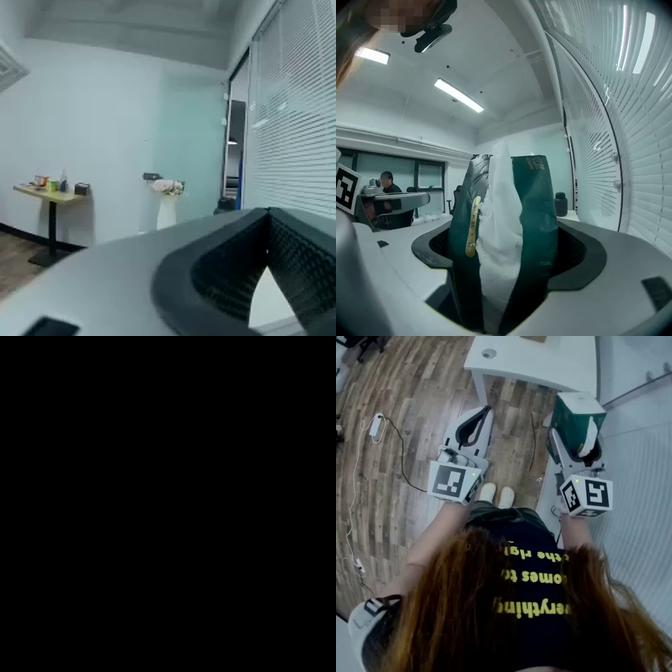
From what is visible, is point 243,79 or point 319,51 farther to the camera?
point 243,79

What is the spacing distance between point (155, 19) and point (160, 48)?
22.87 inches

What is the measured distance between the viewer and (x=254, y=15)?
1.566 meters

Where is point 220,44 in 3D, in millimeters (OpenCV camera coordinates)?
(672, -1874, 2674)

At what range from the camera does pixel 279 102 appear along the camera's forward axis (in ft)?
3.375

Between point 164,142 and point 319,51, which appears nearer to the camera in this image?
point 319,51

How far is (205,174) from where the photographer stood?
2.477 m

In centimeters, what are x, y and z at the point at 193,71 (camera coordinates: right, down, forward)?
(27.7, -129.4, 258.1)

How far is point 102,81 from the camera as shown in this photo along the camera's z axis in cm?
268.5

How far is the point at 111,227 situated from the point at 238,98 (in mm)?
2357

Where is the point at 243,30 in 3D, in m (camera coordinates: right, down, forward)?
(0.777, -1.659, 1.951)

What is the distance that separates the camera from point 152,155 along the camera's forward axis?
2.566 m

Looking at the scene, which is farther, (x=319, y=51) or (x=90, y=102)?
(x=90, y=102)

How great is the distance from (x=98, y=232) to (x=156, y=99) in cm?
174.7

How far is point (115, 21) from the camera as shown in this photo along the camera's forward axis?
2.784m

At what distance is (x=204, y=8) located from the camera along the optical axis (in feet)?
8.288

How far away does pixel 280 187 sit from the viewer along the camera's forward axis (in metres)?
0.987

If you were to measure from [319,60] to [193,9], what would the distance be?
297.1 cm

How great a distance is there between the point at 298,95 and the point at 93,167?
2407 mm

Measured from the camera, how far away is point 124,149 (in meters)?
2.611

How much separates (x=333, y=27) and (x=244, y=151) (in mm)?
1164
